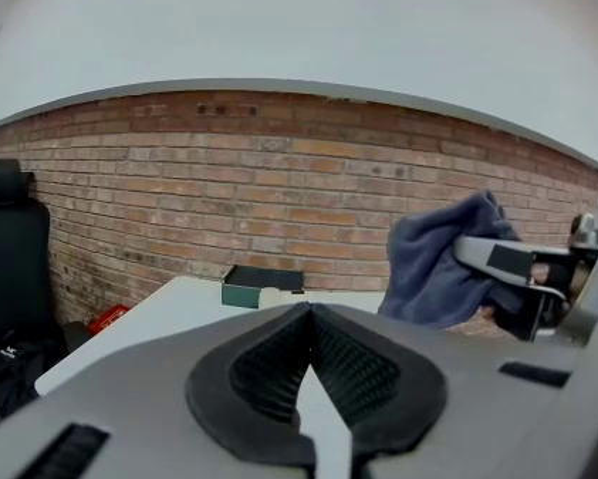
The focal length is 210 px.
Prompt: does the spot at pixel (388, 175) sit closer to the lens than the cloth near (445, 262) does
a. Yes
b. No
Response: b. No

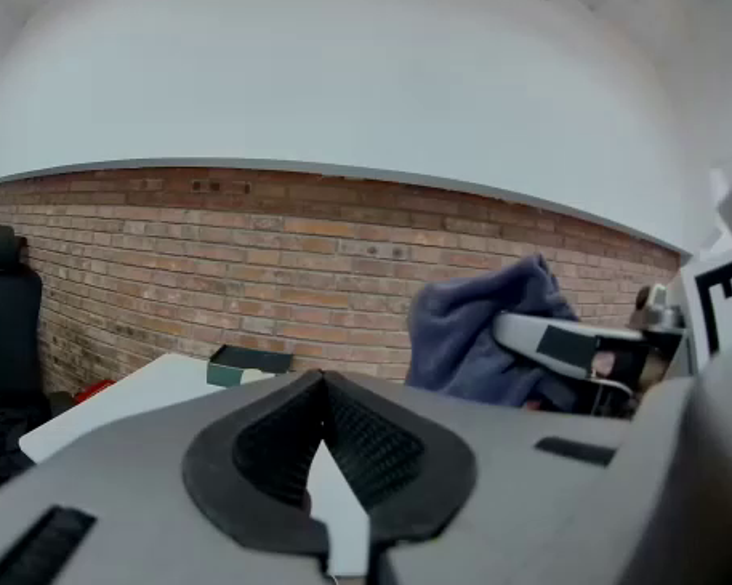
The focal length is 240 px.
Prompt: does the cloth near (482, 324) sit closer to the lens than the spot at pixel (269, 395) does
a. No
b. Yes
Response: a. No

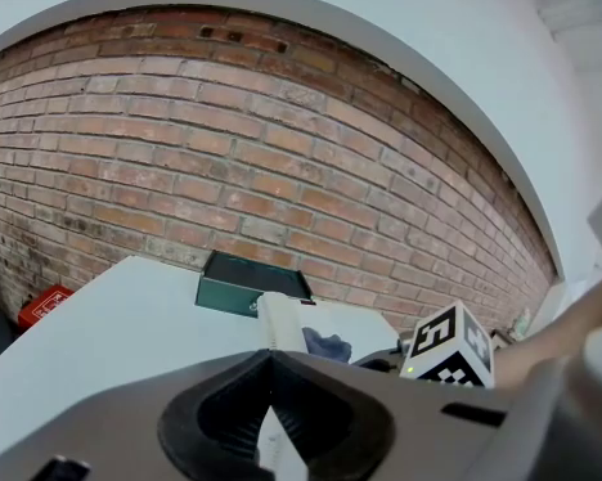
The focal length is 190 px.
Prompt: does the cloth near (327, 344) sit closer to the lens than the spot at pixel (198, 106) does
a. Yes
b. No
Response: a. Yes

